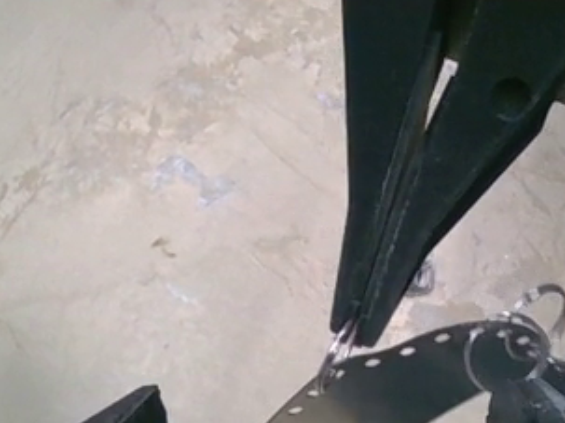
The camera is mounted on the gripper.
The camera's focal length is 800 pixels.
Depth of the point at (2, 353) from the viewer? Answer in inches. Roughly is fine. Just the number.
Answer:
19
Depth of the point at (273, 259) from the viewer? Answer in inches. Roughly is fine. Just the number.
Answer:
20
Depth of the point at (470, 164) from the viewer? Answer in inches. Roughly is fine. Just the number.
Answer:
6
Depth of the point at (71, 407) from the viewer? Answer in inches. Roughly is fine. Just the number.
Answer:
18
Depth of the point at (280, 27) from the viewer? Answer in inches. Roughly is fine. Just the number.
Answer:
25
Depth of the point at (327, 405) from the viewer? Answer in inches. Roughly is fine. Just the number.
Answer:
8
